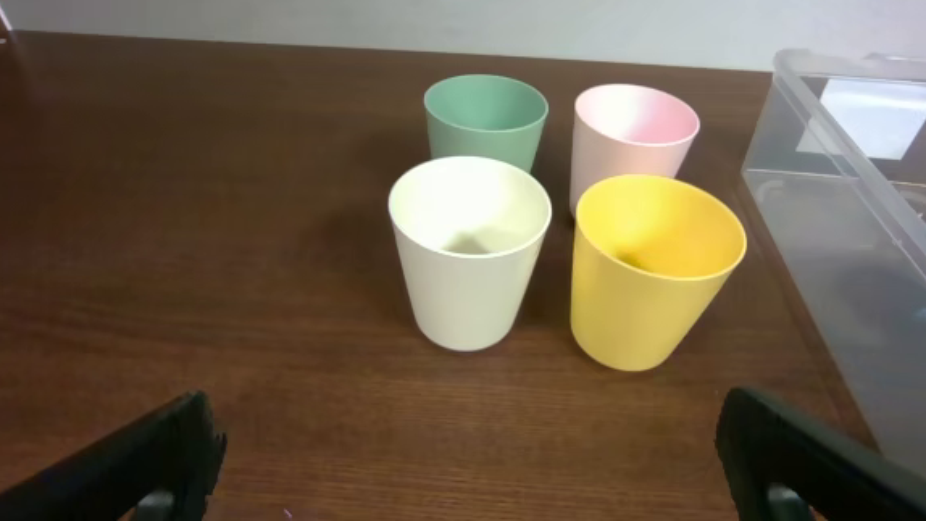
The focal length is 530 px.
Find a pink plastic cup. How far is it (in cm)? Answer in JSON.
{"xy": [636, 128], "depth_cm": 36.1}
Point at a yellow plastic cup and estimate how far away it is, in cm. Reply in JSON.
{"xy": [660, 236], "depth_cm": 28.7}
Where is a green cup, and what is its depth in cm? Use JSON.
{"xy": [484, 108], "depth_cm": 36.6}
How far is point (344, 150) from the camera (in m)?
0.44
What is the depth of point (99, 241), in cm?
34.5
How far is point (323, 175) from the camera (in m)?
0.41
